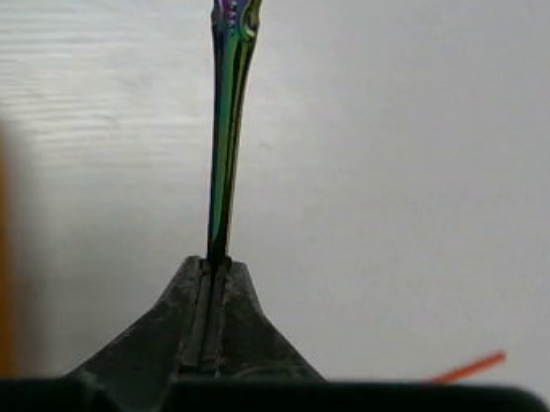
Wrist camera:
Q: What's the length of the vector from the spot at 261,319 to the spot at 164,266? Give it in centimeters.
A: Approx. 19.9 cm
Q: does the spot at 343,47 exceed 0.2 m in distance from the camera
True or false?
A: True
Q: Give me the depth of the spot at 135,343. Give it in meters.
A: Approx. 0.092 m
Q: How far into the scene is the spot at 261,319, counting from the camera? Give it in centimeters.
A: Approx. 10.5 cm
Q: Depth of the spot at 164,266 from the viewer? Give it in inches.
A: Approx. 11.7 in
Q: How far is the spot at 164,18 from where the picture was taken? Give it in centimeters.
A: Approx. 28.8 cm
